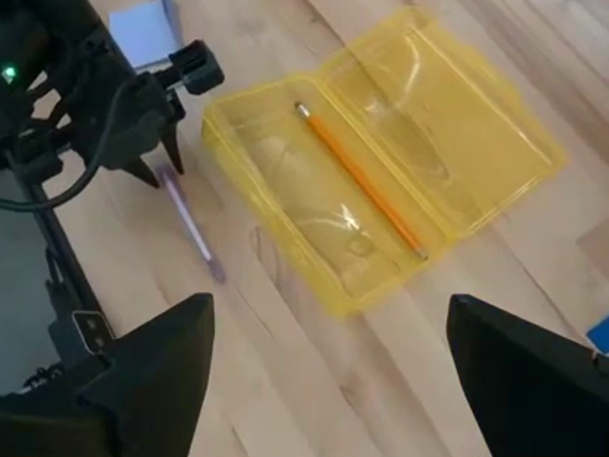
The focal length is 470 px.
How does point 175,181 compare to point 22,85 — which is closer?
point 22,85

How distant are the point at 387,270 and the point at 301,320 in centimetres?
8.6

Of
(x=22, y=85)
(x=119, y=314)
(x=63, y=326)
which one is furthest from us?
(x=119, y=314)

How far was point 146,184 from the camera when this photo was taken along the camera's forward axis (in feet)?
1.523

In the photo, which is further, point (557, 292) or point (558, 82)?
point (558, 82)

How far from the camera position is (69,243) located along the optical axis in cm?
45.9

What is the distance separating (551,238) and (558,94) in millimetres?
135

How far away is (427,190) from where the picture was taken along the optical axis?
1.404ft

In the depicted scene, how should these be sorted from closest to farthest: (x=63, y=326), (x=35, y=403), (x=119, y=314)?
(x=35, y=403), (x=63, y=326), (x=119, y=314)

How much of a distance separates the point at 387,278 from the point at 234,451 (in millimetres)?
196

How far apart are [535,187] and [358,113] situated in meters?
0.171

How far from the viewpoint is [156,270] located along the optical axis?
1.444 feet

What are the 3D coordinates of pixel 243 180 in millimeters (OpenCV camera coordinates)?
(-59, -46, 452)

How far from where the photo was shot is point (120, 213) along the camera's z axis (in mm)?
460

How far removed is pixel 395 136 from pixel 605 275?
0.211 meters

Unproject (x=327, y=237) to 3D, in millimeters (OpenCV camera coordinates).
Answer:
(21, 8, 428)

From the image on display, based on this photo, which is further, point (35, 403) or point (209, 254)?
point (209, 254)

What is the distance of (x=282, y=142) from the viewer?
0.456 meters

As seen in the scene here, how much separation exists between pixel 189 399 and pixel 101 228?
0.413 meters

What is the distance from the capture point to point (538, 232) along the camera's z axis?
0.408m

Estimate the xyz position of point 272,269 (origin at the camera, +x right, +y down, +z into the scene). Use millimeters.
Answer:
(-29, 37, 427)

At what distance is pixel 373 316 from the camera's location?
0.407m

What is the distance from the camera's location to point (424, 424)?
0.383 m
